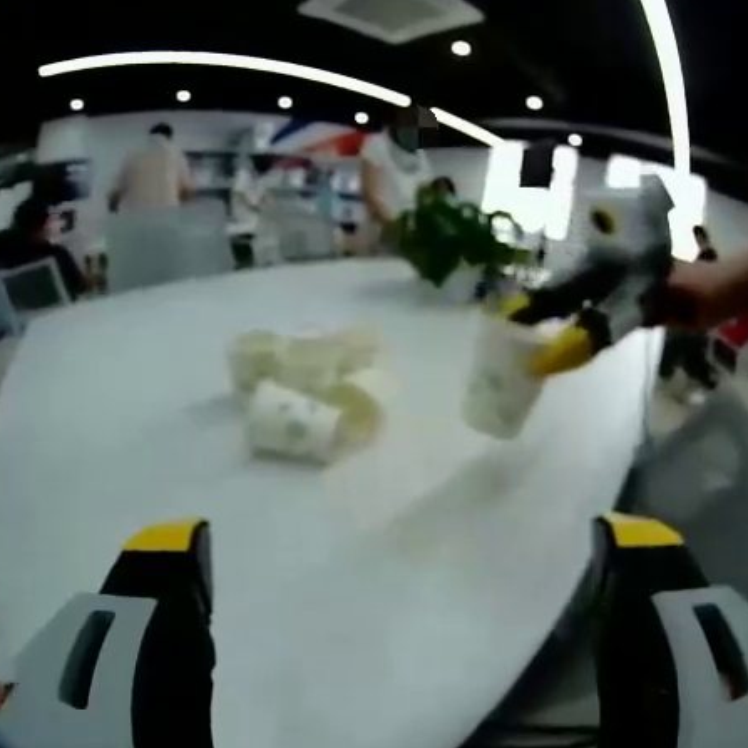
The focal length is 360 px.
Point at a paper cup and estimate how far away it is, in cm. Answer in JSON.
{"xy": [292, 424], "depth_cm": 32.0}
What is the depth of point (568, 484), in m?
0.344
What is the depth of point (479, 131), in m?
4.690
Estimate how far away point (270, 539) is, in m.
0.255
